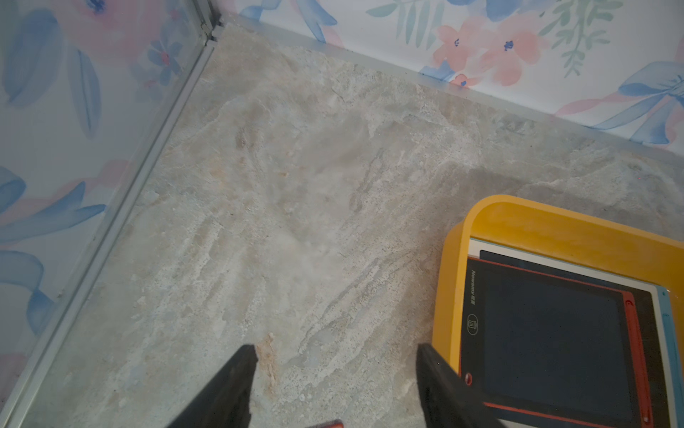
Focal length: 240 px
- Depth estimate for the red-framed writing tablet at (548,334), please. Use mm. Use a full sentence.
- The estimated depth of the red-framed writing tablet at (548,334) from the camera is 282 millimetres.
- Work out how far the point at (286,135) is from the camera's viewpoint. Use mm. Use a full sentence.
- From the viewpoint of this photo, the point at (286,135) is 319 millimetres away.
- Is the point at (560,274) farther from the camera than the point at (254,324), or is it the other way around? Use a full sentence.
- Seen from the camera, of the point at (560,274) and the point at (254,324) the further one is the point at (560,274).
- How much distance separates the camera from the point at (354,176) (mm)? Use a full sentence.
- The z-distance from the camera to the point at (354,176) is 313 millimetres.
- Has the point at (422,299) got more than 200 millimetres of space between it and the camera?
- yes
